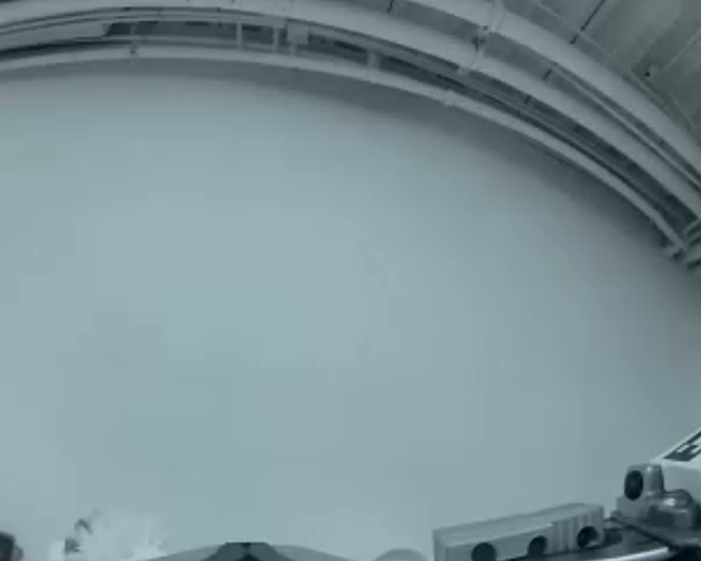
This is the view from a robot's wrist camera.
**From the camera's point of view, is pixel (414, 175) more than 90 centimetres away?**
yes

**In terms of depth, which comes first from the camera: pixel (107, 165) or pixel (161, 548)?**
pixel (161, 548)

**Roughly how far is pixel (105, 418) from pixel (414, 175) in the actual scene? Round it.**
~139 centimetres

